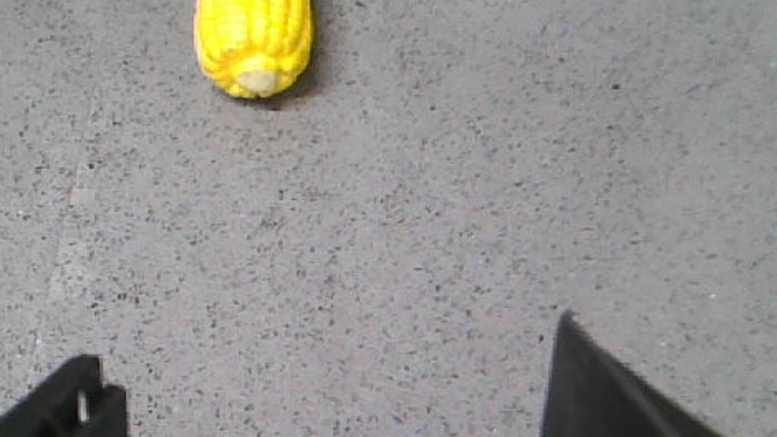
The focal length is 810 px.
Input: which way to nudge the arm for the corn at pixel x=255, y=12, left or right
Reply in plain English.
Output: From the hand's current position, the corn at pixel x=255, y=12 is to the left.
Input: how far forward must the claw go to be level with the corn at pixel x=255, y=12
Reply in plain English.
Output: The corn at pixel x=255, y=12 lies ahead of the gripper tips, along the gripper axis, by 25.0 centimeters.
